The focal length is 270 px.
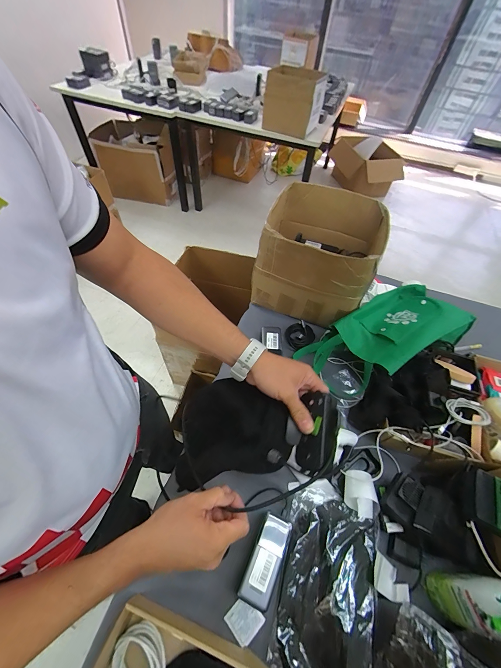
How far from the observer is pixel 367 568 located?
47.8 cm

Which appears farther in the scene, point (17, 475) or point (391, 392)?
point (391, 392)

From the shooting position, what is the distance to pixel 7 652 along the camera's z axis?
0.775ft

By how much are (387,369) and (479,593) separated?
0.359 metres

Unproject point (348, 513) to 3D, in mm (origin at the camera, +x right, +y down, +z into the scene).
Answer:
(186, 342, 518)

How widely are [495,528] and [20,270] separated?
66.4cm

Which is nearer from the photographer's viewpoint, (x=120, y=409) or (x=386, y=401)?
(x=120, y=409)

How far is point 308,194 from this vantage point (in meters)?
0.773

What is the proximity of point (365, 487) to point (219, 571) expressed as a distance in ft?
1.009

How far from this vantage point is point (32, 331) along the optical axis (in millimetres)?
207

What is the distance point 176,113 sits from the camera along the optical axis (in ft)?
5.656

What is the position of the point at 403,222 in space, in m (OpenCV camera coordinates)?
(1.383, -1.004, 2.450)

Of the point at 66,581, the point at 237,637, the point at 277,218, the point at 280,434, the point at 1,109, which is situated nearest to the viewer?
the point at 1,109

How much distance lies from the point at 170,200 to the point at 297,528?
2.463m

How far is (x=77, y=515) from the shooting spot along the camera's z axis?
29.8 centimetres

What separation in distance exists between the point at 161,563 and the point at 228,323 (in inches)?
11.44

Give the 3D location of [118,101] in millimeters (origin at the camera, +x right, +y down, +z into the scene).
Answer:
(-948, -1668, 1945)

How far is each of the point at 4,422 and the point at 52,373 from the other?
4.5 centimetres

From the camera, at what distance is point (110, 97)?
1.922 m

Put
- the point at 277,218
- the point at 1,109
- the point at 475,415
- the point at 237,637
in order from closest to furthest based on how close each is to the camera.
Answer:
the point at 1,109 → the point at 237,637 → the point at 475,415 → the point at 277,218

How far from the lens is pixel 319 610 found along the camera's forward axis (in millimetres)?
446

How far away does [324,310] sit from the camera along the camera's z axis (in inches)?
28.78

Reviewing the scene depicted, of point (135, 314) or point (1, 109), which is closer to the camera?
point (1, 109)
